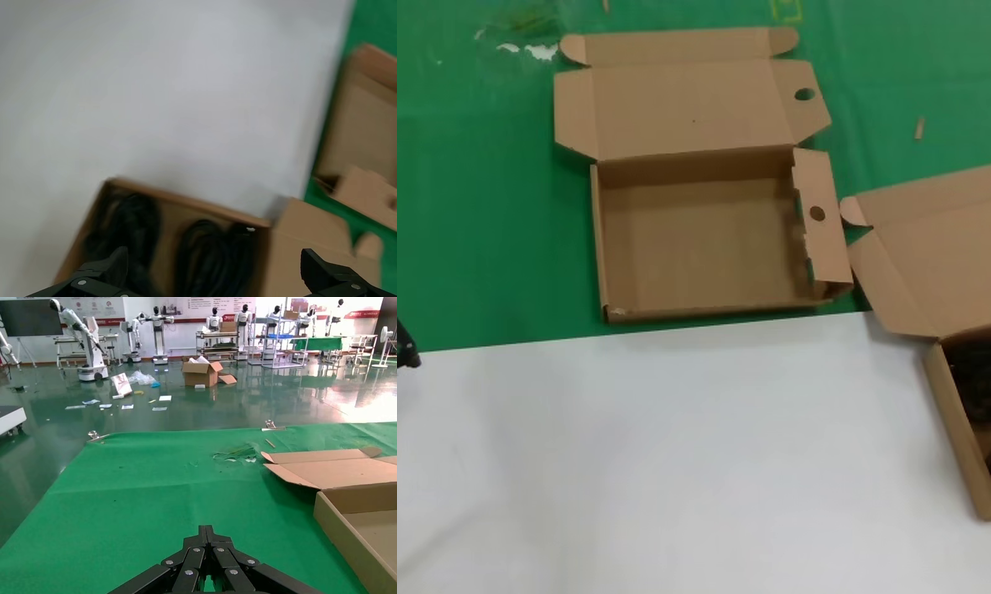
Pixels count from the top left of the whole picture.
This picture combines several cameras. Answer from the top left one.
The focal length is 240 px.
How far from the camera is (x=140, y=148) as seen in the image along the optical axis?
30.2 centimetres

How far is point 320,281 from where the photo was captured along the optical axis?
0.117m

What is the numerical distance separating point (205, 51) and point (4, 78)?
0.256 m

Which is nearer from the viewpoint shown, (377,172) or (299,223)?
(299,223)

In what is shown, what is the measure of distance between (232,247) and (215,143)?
0.431ft

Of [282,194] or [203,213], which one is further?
[282,194]

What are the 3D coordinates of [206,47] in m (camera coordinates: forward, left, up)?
(0.357, -0.009, 0.152)

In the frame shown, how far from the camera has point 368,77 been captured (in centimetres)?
43.9

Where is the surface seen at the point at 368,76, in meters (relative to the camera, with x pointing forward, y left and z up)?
(0.439, -0.309, 0.135)

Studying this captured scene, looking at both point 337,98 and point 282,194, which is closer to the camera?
point 282,194

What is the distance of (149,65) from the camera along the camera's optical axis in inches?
12.95

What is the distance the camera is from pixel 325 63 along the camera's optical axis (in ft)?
1.364

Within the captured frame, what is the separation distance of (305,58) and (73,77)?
0.357 m

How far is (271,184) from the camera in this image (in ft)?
1.110

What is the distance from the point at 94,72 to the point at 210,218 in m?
0.237

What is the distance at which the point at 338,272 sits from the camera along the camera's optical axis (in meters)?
0.111

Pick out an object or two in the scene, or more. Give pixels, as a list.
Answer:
- black cables [214,250]

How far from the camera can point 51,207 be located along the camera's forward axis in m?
0.264
